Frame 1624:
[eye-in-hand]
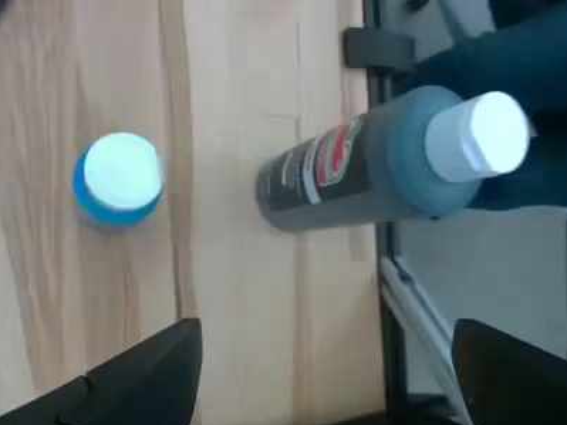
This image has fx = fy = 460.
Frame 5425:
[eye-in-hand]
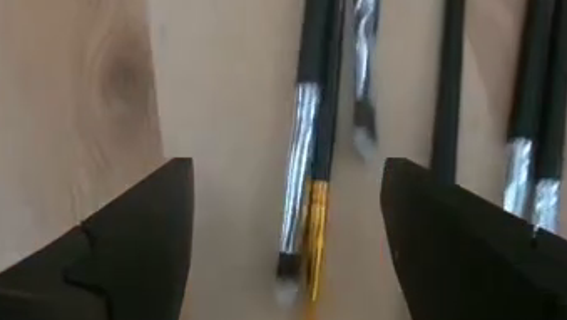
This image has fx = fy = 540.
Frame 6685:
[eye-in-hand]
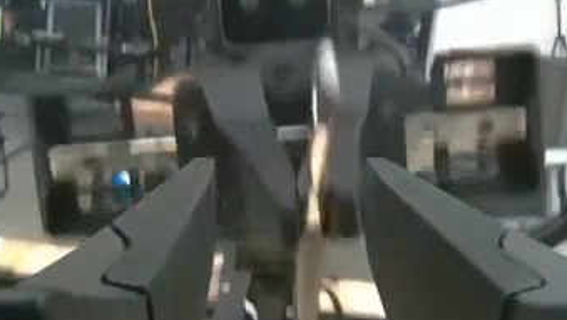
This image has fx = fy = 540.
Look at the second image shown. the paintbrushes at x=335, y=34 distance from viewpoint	5.7 in
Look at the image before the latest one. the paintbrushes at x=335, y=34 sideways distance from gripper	0.5 in right
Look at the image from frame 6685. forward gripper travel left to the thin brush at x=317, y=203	0.5 in
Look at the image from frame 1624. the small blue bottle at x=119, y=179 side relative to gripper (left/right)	Left
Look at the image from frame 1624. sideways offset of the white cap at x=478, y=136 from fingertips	1.9 in right
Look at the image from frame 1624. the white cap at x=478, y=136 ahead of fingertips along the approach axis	2.2 in
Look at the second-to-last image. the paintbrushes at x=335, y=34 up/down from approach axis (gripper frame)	0.8 in up
